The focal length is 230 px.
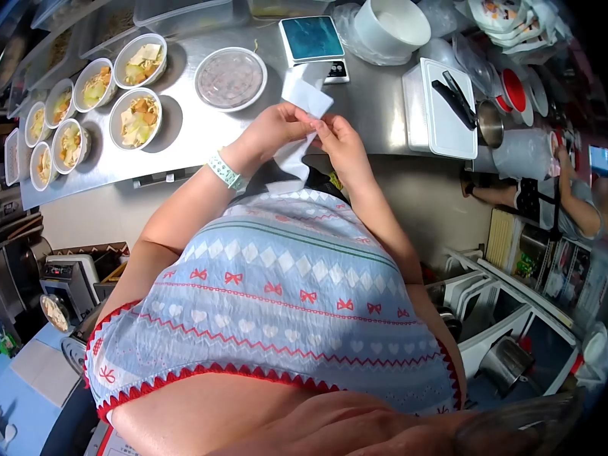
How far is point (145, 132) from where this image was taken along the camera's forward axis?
0.447 m

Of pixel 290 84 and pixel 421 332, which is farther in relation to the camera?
pixel 290 84

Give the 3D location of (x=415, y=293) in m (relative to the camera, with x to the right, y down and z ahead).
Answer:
(0.180, 0.102, 0.334)

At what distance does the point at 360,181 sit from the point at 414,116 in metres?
0.403

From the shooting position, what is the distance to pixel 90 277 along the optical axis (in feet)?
3.144

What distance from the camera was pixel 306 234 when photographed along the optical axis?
0.878ft

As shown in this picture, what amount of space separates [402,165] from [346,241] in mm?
1342

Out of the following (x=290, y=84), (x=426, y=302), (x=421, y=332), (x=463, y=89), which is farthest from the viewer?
(x=463, y=89)

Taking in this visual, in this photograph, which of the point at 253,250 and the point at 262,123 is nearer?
the point at 253,250

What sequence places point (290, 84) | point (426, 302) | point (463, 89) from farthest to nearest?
point (463, 89) > point (426, 302) > point (290, 84)

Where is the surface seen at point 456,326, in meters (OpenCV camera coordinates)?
(0.829, 0.515, 0.969)

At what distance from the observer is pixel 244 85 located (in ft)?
1.412

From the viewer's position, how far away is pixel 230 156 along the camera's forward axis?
12.18 inches

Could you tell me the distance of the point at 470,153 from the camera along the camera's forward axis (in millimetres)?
501

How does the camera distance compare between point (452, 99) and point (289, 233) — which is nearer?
point (289, 233)

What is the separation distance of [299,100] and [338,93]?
0.292m

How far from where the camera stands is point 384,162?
1.357m

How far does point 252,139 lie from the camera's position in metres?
0.310

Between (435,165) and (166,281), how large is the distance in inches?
69.54

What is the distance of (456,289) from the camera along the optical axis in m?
1.150

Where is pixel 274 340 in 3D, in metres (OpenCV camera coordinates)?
(-0.023, 0.095, 0.181)

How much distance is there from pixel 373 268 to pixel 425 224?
1632 mm

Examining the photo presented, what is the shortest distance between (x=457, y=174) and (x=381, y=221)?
1.696 meters
